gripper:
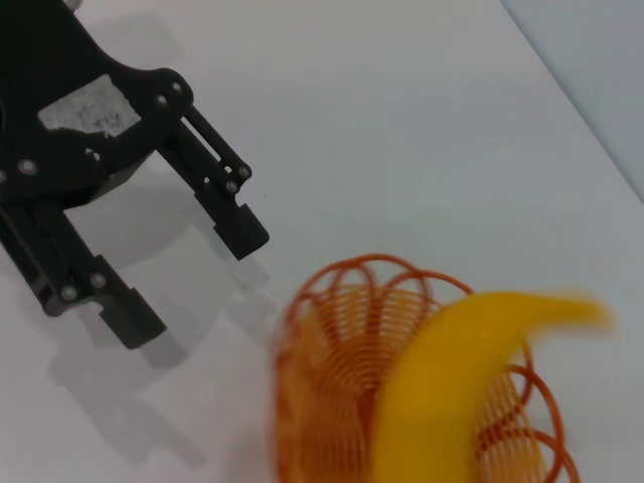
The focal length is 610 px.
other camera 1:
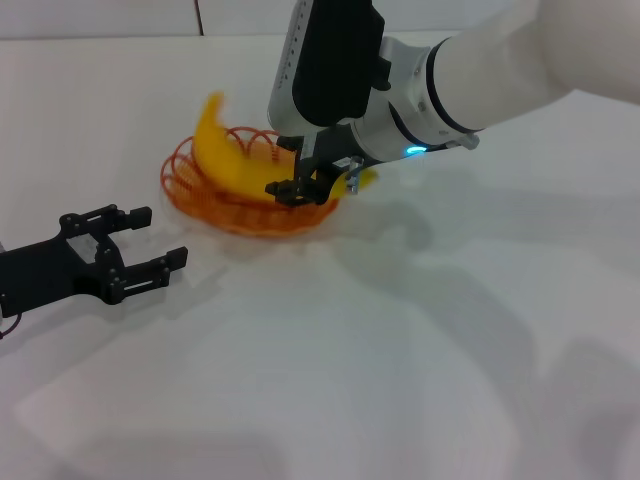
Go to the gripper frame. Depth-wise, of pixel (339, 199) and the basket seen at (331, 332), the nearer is the basket seen at (331, 332).
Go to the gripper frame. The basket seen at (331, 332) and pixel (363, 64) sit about 22.7 cm from each other.
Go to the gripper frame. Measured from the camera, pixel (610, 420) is 30.9 cm away.
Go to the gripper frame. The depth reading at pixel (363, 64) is 42.9 cm.
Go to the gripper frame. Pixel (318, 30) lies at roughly 43.8 cm from the camera.
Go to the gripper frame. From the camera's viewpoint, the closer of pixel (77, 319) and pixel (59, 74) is pixel (59, 74).
